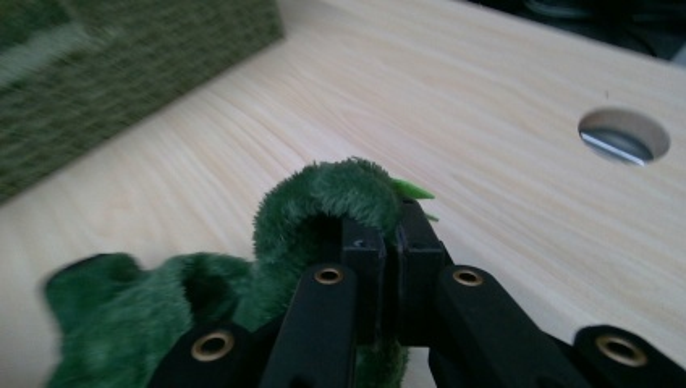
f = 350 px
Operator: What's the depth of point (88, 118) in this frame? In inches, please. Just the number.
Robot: 10.8
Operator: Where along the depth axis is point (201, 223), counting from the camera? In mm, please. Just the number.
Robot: 230
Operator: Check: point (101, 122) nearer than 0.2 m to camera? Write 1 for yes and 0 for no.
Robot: 0
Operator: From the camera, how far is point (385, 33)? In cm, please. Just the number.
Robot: 32.9
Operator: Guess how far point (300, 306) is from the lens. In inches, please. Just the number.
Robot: 2.4
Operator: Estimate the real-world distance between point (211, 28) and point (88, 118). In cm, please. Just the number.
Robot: 12.2
